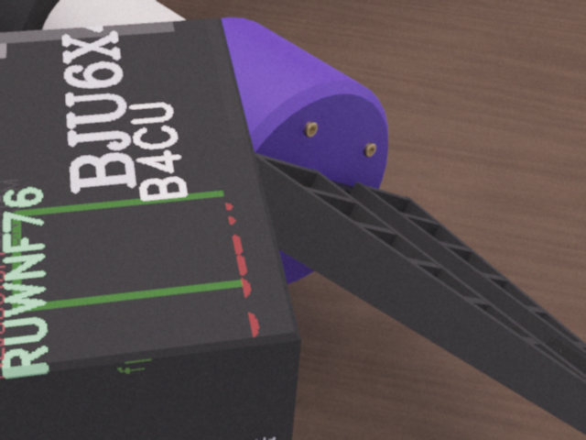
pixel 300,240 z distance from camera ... 10.9 inches
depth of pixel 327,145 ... 12.6 inches
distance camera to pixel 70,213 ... 5.7 inches
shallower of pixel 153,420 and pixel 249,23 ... pixel 153,420
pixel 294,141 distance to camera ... 12.1 inches
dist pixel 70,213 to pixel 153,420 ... 1.3 inches
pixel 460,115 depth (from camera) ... 18.9 inches
